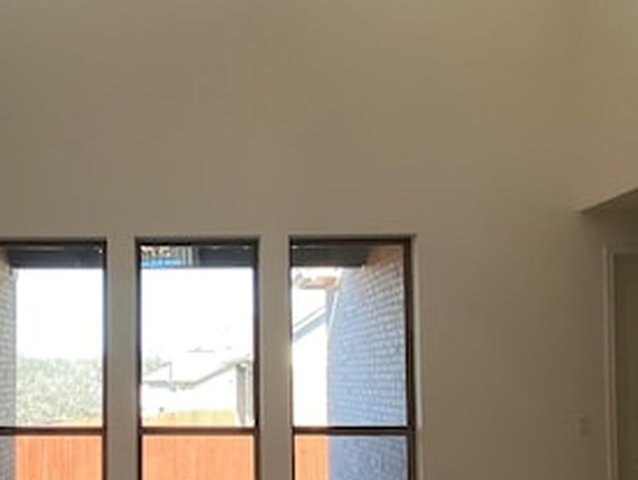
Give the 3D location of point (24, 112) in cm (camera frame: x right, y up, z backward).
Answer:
(-188, 82, -488)

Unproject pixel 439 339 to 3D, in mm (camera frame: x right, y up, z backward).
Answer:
(727, -644, -5131)

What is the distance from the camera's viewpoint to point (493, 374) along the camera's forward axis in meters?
5.16

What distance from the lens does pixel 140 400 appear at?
190 inches

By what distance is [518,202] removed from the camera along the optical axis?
5.37 m

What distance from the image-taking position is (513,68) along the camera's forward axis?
18.1 ft

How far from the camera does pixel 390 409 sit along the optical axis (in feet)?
16.9

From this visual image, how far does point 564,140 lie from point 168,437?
10.3 ft

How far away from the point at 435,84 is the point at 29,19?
103 inches

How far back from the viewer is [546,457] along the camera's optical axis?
512cm

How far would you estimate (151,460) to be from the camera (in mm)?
4799

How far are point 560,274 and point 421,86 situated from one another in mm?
1471

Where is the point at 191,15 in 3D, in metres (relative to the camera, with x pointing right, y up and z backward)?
(-0.84, 1.43, -5.20)

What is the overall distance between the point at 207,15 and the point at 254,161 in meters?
0.99

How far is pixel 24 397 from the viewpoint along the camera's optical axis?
4750 mm

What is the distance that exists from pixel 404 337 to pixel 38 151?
264cm

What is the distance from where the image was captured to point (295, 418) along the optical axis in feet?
16.3

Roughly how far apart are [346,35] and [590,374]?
2.62m
